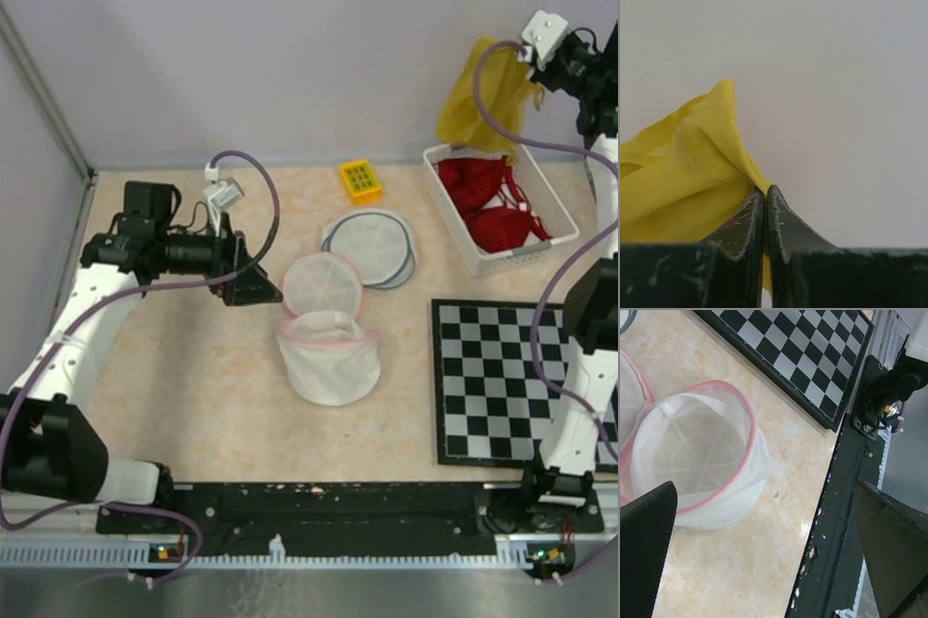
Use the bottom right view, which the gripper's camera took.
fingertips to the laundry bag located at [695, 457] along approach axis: 16.3 centimetres
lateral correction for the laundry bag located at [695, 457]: Left 9.1 centimetres
